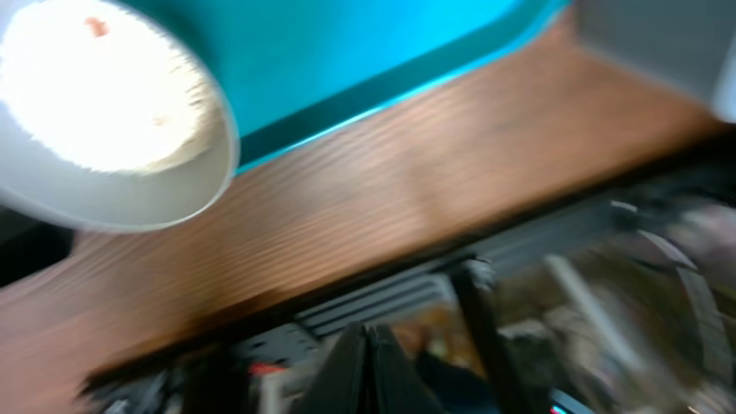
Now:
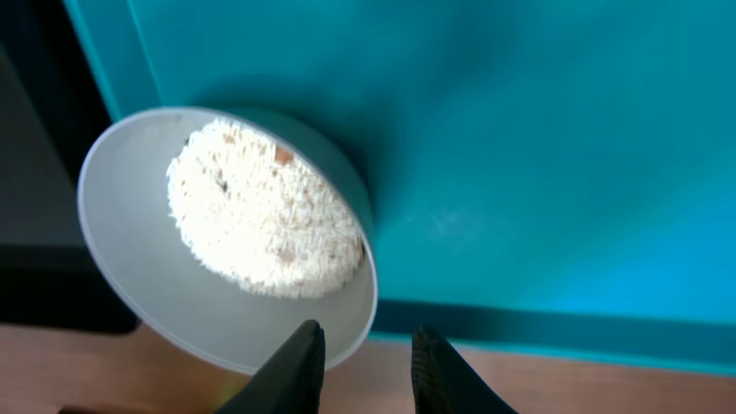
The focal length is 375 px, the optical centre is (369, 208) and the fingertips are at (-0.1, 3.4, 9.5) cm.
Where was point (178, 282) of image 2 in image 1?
[83, 191]
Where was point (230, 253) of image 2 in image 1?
[113, 148]
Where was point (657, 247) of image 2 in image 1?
out of view
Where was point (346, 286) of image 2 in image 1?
[224, 125]
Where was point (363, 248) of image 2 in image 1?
[215, 82]
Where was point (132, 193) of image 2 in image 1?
out of view
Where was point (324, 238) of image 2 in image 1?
[182, 89]
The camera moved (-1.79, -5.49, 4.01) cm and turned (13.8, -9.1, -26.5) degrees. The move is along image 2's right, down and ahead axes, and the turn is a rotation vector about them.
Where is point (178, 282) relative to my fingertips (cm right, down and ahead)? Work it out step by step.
In image 1: (83, 191)
Lens distortion: small
With the camera's turn undone = (83, 191) rotated by (-13.8, 9.1, 26.5) degrees = (184, 176)
Disparity in y = 176 - 282 = -106 px
Pixels from centre = 176 - 208 = -32 px
Depth = (focal length * move down - pixels from centre * move ahead) / disparity = (375 * (-5.49) - (-32) * 4.01) / (-106) = (-2058.75 - (-128.32)) / (-106) = -1930.43 / (-106) = 18.2 cm
Right of the camera = (x - centre x) * depth / focal length = (178 - 369) * 18.2 / 375 = -9.3 cm
Down from the camera = (y - centre y) * depth / focal length = (282 - 208) * 18.2 / 375 = 3.6 cm
From the fingertips = (right, down, depth) - fingertips = (-9.3, 3.6, 18.2) - (-0.1, 3.4, 9.5) = (-9.2, 0.2, 8.7) cm
If I closed now, would that point be between the fingertips? no
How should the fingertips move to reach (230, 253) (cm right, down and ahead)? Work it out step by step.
In image 1: (113, 148)
Lens distortion: small
With the camera's turn undone = (113, 148) rotated by (-13.8, 9.1, 26.5) degrees = (225, 154)
Disparity in y = 154 - 253 = -99 px
Pixels from centre = 154 - 208 = -54 px
Depth = (focal length * move down - pixels from centre * move ahead) / disparity = (375 * (-5.49) - (-54) * 4.01) / (-99) = (-2058.75 - (-216.54)) / (-99) = -1842.21 / (-99) = 18.6 cm
Right of the camera = (x - centre x) * depth / focal length = (230 - 369) * 18.6 / 375 = -6.9 cm
Down from the camera = (y - centre y) * depth / focal length = (253 - 208) * 18.6 / 375 = 2.2 cm
From the fingertips = (right, down, depth) - fingertips = (-6.9, 2.2, 18.6) - (-0.1, 3.4, 9.5) = (-6.8, -1.2, 9.1) cm
If I closed now, would that point be between the fingertips? no
